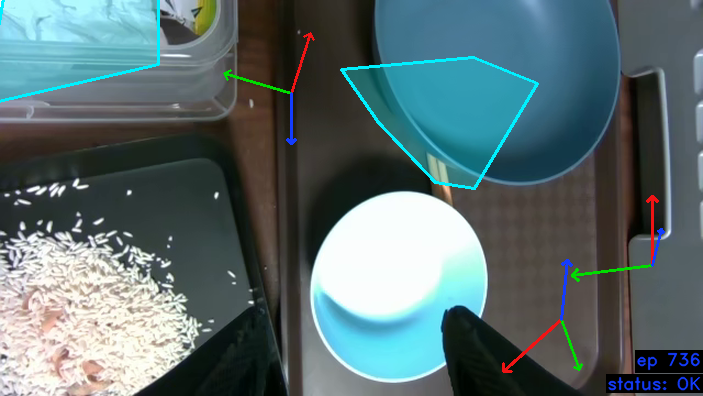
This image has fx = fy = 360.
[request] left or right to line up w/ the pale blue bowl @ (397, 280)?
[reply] Right
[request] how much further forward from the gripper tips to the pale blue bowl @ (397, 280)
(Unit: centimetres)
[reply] 14.4 cm
